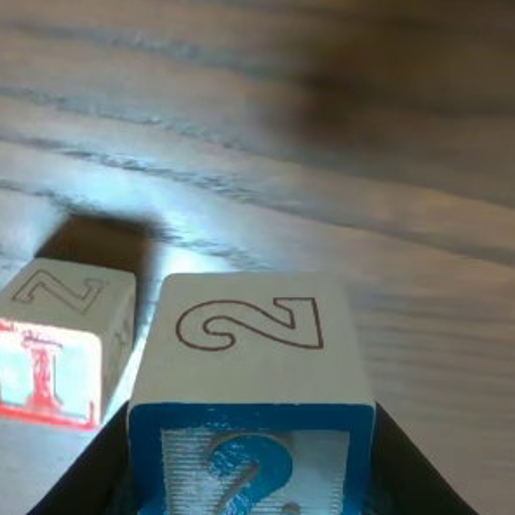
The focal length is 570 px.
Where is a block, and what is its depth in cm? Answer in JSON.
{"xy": [251, 402], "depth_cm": 6.7}
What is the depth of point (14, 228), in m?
0.152
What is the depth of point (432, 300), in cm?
14.9
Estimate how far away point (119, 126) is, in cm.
13.8
